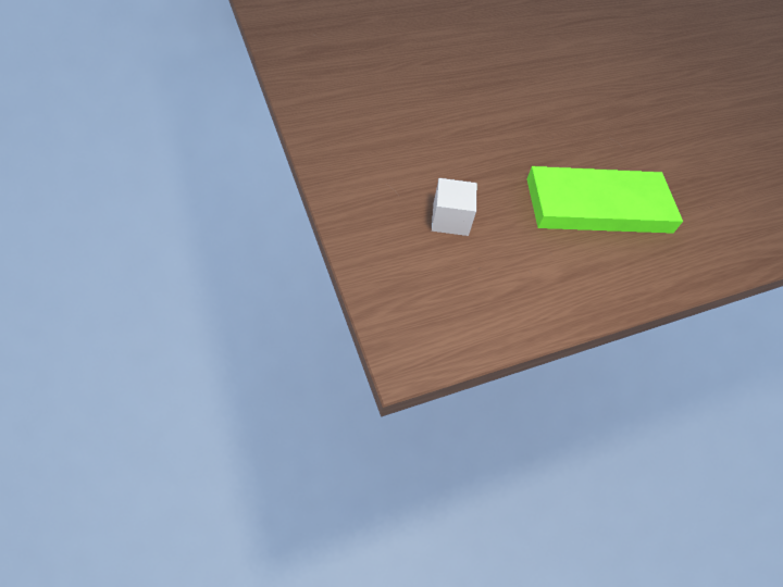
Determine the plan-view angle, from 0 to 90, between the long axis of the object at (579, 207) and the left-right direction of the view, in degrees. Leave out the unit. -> 1
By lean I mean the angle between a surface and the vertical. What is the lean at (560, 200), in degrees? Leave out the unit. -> 90
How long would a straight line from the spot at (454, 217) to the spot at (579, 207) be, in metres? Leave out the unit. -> 0.159
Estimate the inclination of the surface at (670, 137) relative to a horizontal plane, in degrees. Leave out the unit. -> 0
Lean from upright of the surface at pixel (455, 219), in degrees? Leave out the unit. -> 0
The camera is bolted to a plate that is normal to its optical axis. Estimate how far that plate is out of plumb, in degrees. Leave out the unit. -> 56
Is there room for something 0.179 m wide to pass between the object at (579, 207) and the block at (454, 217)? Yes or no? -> no
